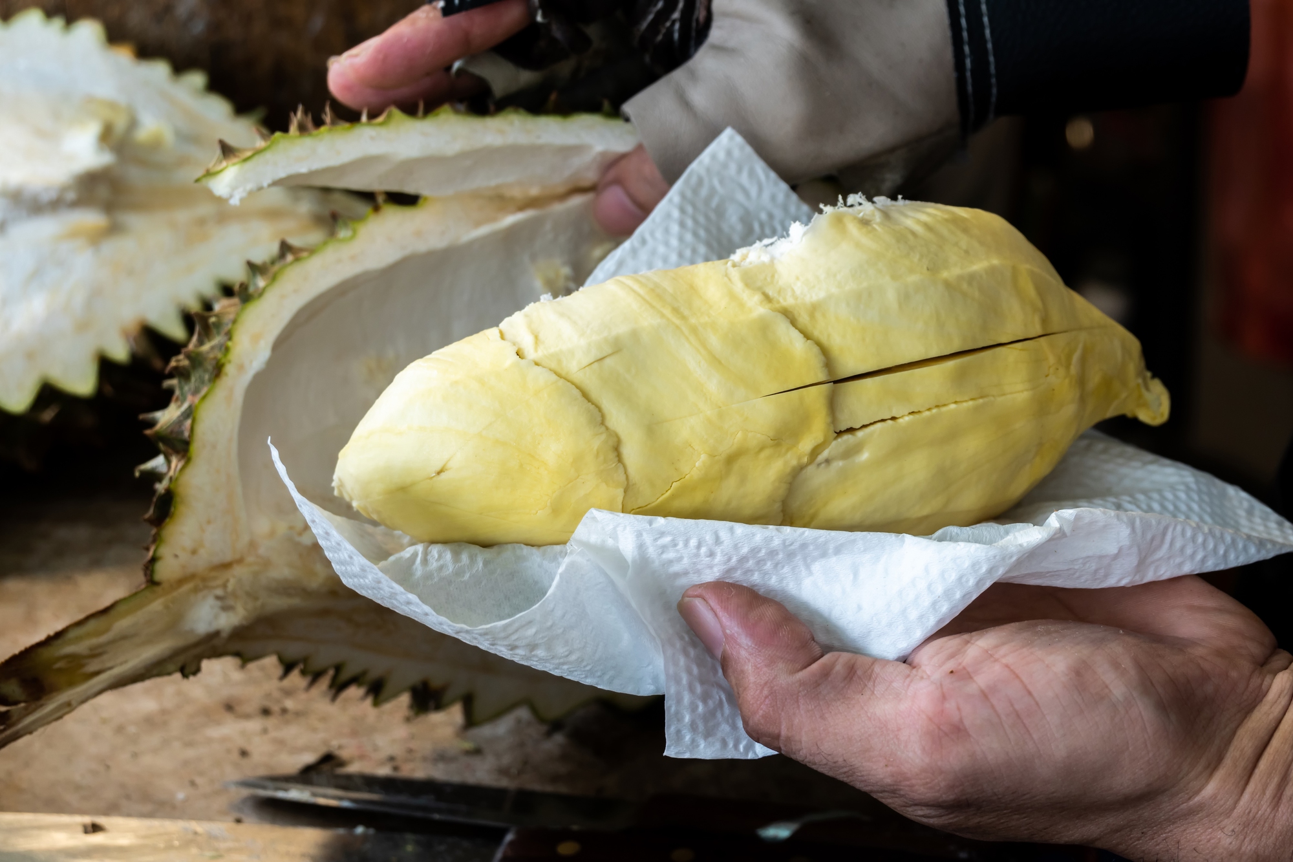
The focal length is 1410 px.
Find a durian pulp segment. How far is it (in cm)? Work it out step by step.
Position in the image: (783, 385)
Edges: (344, 449), (1132, 339)
Size in the image = sqrt((1132 - 344)**2 + (449 - 339)**2) = 796 px
True size ~ 19.5 cm
Depth = focal length * true size / size in the image = 1410 * 19.5 / 796 = 34.5 cm
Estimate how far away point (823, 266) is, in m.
0.351
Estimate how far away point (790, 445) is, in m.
0.336
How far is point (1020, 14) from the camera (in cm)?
40.9
